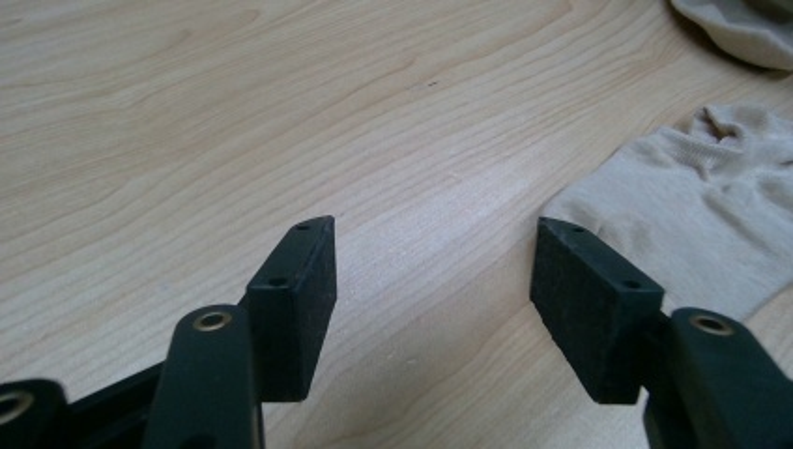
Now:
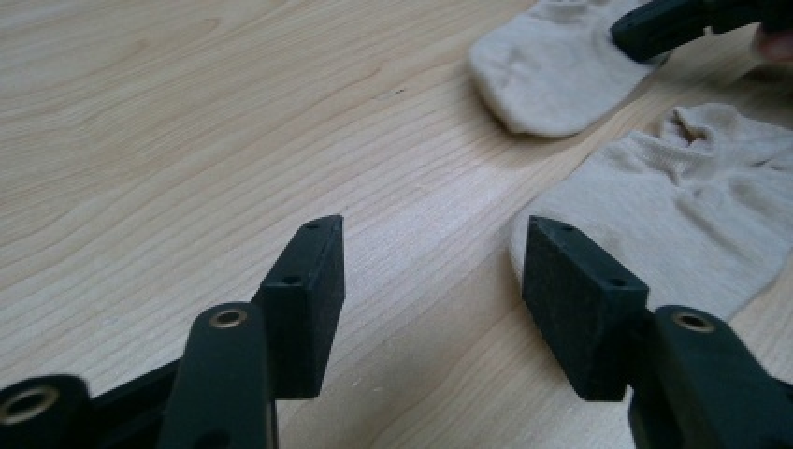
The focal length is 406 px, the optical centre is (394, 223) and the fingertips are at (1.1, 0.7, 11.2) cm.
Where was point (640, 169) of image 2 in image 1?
[668, 164]
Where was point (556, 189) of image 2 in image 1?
[585, 181]
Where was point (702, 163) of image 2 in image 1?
[731, 160]
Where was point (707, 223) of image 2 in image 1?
[735, 218]
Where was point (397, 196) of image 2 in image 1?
[430, 183]
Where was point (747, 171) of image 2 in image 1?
[776, 169]
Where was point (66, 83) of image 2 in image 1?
[117, 68]
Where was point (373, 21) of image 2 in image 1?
[406, 16]
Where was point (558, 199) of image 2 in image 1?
[587, 189]
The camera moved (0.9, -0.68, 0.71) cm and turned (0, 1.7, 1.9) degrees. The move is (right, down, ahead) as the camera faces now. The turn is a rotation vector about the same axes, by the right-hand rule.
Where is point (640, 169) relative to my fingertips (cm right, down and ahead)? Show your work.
In image 1: (668, 164)
Lens distortion: small
Corrected for the turn = (668, 164) rotated by (0, -1.7, -1.9) degrees = (649, 156)
Parallax in y = 156 - 169 = -13 px
Pixels from centre = 156 - 223 = -67 px
Depth = (focal length × move down - pixels from centre × move ahead) / parallax = (406 × (-0.68) - (-67) × 0.71) / (-13) = (-276.08 - (-47.57)) / (-13) = -228.51 / (-13) = 17.6 cm
Right of the camera = (x - centre x) × depth / focal length = (640 - 394) × 17.6 / 406 = 10.7 cm
Down from the camera = (y - centre y) × depth / focal length = (169 - 223) × 17.6 / 406 = -2.3 cm
From the fingertips = (right, down, depth) - fingertips = (10.7, -2.3, 17.6) - (1.1, 0.7, 11.2) = (9.6, -3.0, 6.4) cm
Between the fingers? no
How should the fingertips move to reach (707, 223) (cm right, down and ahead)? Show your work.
In image 1: (735, 218)
Lens distortion: small
Corrected for the turn = (735, 218) rotated by (0, -1.7, -1.9) degrees = (715, 207)
Parallax in y = 207 - 223 = -16 px
Pixels from centre = 207 - 223 = -16 px
Depth = (focal length × move down - pixels from centre × move ahead) / parallax = (406 × (-0.68) - (-16) × 0.71) / (-16) = (-276.08 - (-11.36)) / (-16) = -264.72 / (-16) = 16.5 cm
Right of the camera ≈ 12.9 cm
Down from the camera ≈ 0.0 cm
From the fingertips = (right, down, depth) - fingertips = (12.9, 0.0, 16.5) - (1.1, 0.7, 11.2) = (11.8, -0.7, 5.3) cm
Between the fingers? no
